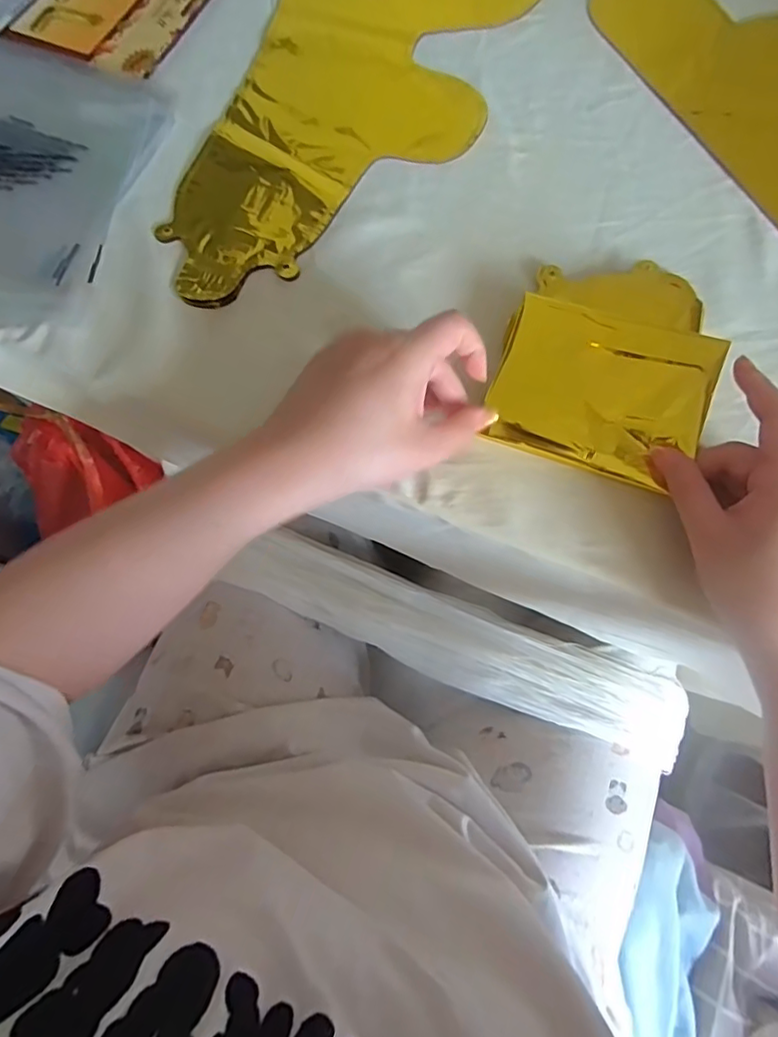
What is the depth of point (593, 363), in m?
0.346
